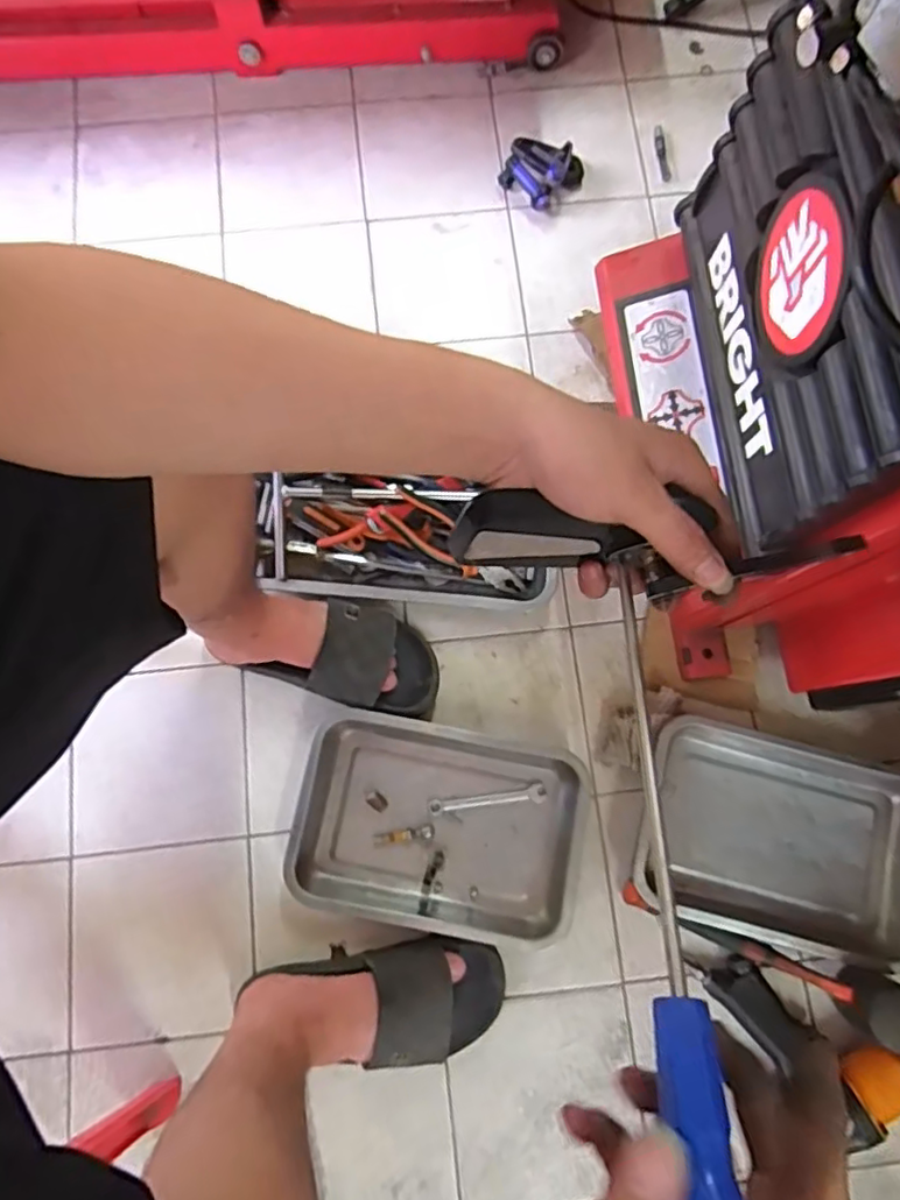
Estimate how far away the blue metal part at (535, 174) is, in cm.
95.2
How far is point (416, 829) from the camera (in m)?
0.752
